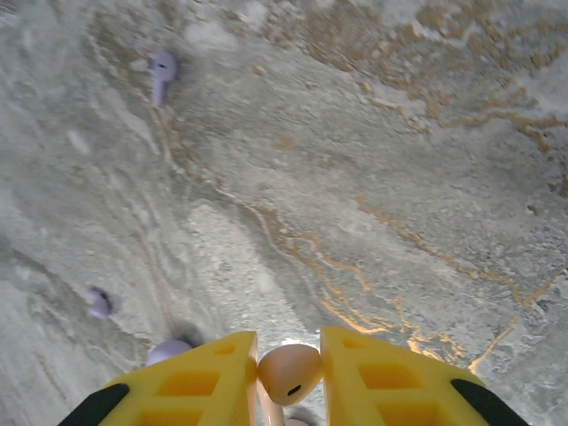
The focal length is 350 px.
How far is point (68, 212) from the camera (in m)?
0.298
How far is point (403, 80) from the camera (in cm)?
13.5
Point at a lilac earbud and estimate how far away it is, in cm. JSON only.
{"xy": [162, 64], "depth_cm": 19.3}
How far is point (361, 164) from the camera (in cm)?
14.9
